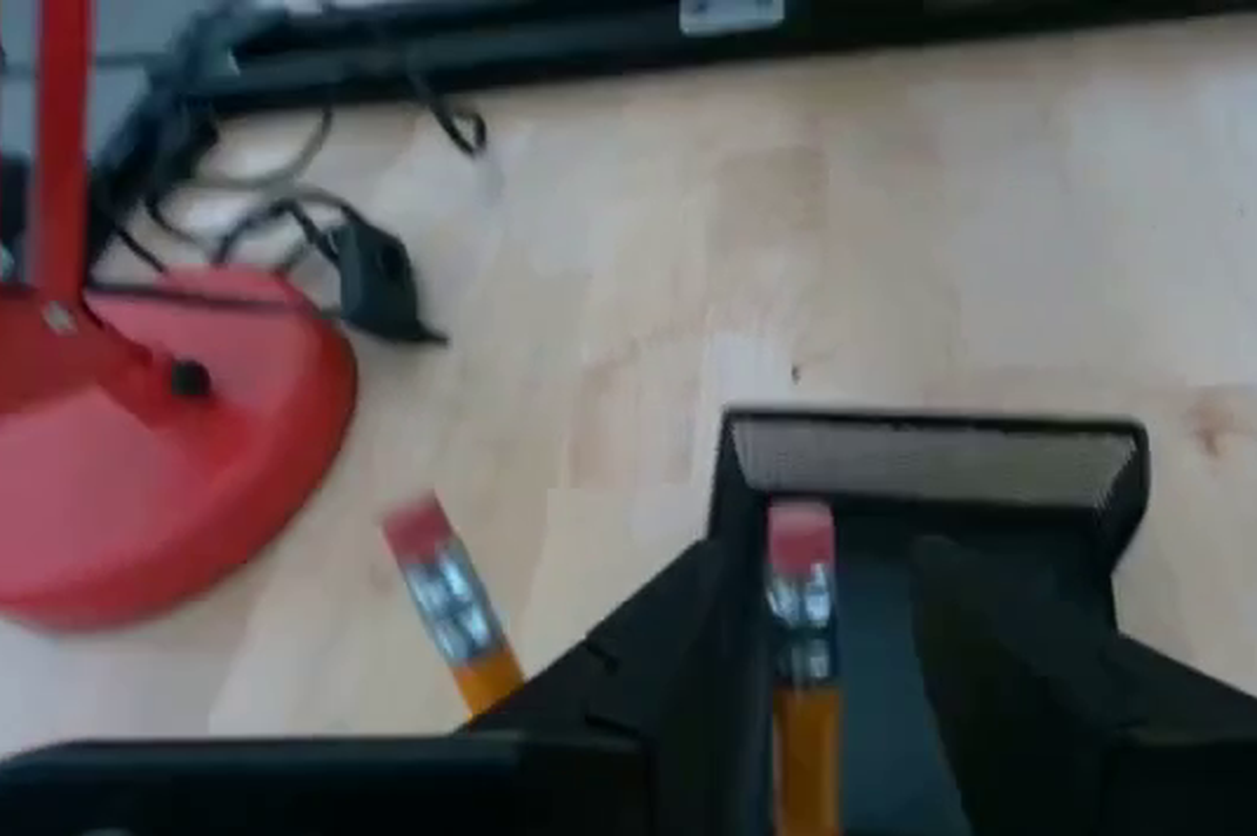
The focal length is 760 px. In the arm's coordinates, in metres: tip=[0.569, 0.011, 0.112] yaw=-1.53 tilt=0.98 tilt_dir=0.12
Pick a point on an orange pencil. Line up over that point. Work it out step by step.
Orange pencil: at (802, 646)
Going straight down, the gripper lands at: (832, 745)
Error right in the picture ≈ -0.001 m
Error up in the picture ≈ -0.021 m (measured in the arm's xy plane; from this camera angle, the point appears above the landing spot)
Picture right, in the arm's axes = (cos(yaw), sin(yaw)) = (cos(-1.53), sin(-1.53)) = (0.041, -0.999)
Picture up, in the arm's axes = (-sin(yaw), cos(yaw)) = (0.999, 0.041)
Move = error right * picture right + error up * picture up = -0.001 * (0.041, -0.999) + (-0.021) * (0.999, 0.041) = (-0.021, 0.000) m
New position = tip + move = (0.569, 0.011) + (-0.021, 0.000) = (0.548, 0.011) m
Distance to move = sqrt((-0.021)^2 + 0.000^2) = 0.021 m
Lined up to begin with (within 0.02 m)? 0.021 >= 0.02, so no
